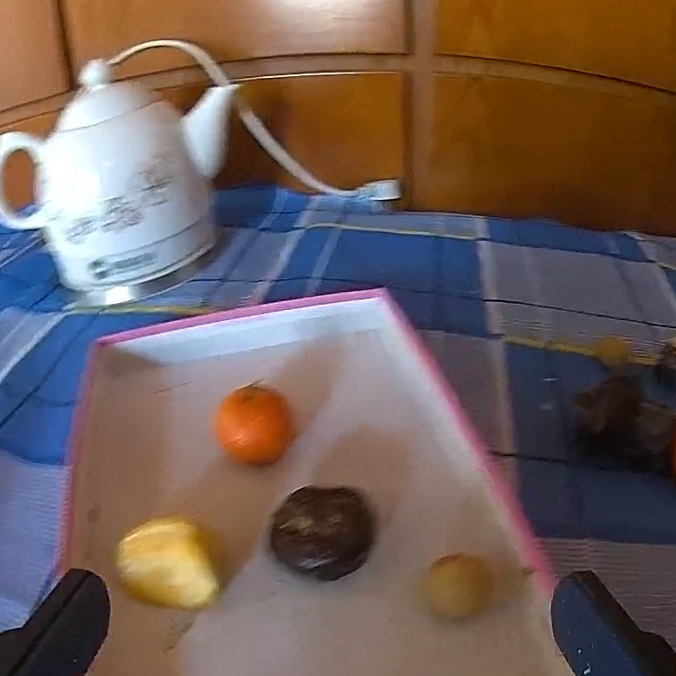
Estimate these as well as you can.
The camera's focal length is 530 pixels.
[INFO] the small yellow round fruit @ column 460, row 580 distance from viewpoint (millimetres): 194
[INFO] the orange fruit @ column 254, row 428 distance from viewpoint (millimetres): 252
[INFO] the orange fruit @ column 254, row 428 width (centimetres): 3.8
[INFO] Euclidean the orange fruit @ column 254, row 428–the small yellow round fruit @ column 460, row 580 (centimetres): 11.9
